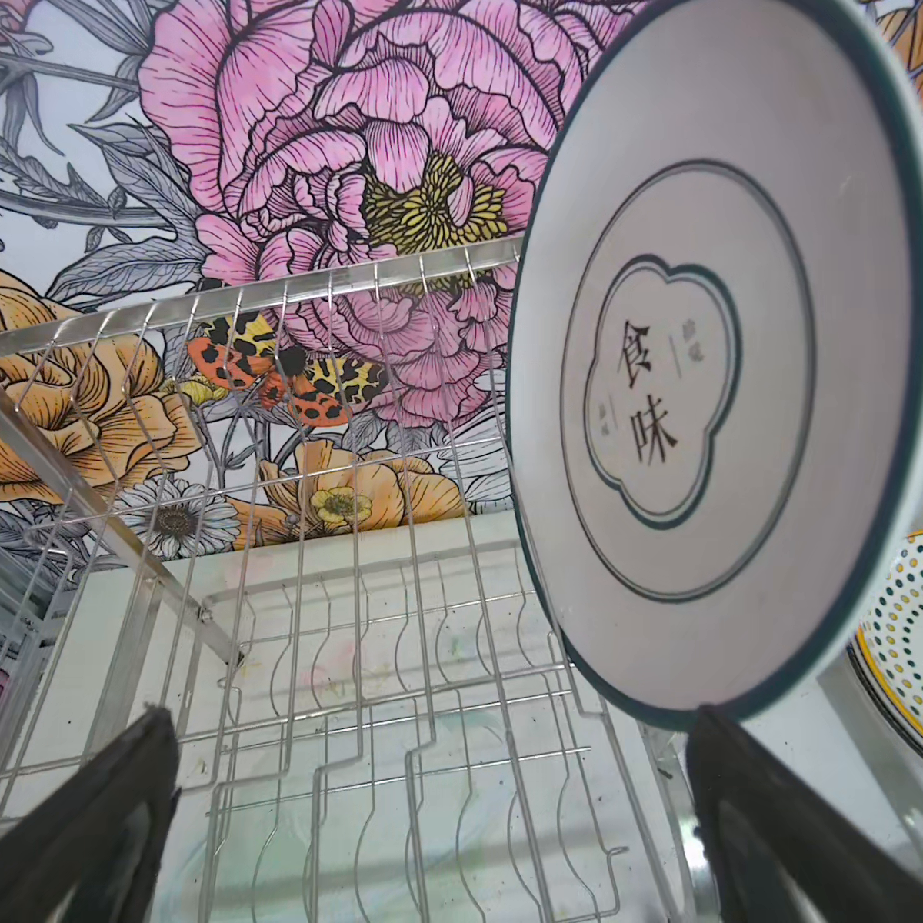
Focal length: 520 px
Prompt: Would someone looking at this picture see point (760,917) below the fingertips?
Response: yes

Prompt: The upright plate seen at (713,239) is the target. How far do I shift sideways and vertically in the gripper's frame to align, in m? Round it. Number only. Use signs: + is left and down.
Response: -0.07, -0.07

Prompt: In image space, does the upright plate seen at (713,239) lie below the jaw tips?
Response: no

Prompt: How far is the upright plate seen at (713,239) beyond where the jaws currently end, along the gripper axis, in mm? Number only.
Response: 71

